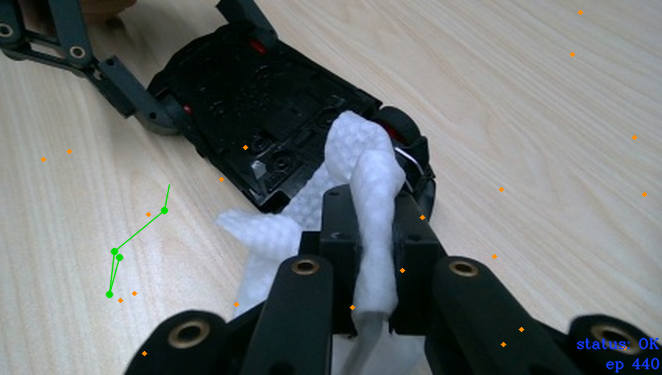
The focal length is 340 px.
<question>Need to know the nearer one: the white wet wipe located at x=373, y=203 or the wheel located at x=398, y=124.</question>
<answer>The white wet wipe</answer>
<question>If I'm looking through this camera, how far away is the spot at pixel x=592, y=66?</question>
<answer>0.230 m</answer>
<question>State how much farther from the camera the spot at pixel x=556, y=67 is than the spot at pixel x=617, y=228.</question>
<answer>0.067 m</answer>
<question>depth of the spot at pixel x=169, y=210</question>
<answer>0.155 m</answer>
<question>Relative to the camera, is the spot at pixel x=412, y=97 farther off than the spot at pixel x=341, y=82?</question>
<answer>Yep</answer>
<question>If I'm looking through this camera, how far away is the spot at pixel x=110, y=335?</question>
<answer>0.126 m</answer>
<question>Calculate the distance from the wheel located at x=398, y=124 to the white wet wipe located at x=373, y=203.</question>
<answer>0.054 m</answer>
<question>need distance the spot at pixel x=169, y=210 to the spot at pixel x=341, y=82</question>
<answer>0.098 m</answer>
